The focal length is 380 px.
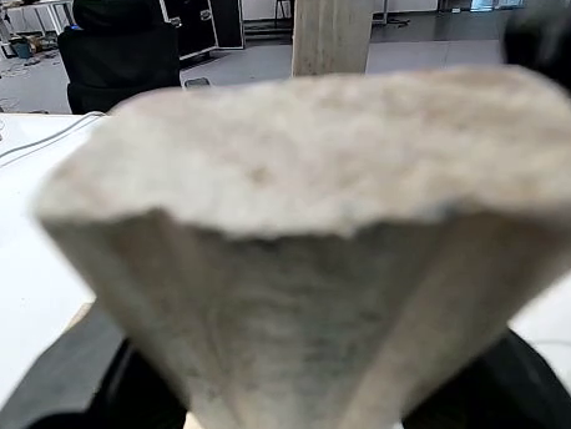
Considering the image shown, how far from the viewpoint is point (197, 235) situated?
38mm

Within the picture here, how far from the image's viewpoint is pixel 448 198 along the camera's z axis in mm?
36

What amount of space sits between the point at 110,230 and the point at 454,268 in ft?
0.120

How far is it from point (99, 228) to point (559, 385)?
0.210 ft

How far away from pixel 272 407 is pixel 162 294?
0.030 metres

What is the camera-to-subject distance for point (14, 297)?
1.011 feet

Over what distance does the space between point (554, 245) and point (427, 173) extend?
14 millimetres

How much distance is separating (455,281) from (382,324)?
0.037 feet

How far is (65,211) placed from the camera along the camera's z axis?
0.129 feet

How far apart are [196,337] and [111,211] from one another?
2.4cm

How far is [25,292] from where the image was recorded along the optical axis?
1.026ft

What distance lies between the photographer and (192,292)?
45 mm

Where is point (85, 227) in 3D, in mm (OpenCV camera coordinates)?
(-21, 1, 40)

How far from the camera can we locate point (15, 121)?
625 mm

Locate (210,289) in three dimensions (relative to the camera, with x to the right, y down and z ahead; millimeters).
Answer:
(-9, 9, 44)

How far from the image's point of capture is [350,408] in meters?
0.061

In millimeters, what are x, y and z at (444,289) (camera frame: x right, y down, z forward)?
(18, 9, 42)

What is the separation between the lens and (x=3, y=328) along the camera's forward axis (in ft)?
0.930
